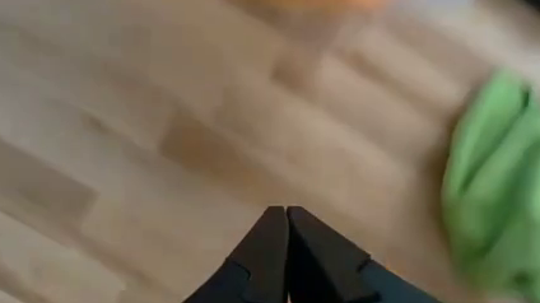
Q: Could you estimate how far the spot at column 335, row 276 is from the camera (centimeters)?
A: I'd estimate 6.8cm.
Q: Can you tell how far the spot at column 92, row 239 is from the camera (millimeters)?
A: I'd estimate 282mm.
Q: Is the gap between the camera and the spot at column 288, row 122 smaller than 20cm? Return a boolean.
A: false
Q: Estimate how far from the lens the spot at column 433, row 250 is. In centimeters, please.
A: Somewhere near 33.7cm.
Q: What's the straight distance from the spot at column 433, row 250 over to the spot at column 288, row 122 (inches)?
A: It comes to 6.1in.
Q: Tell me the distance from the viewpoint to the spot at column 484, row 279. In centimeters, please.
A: The depth is 31.9cm.
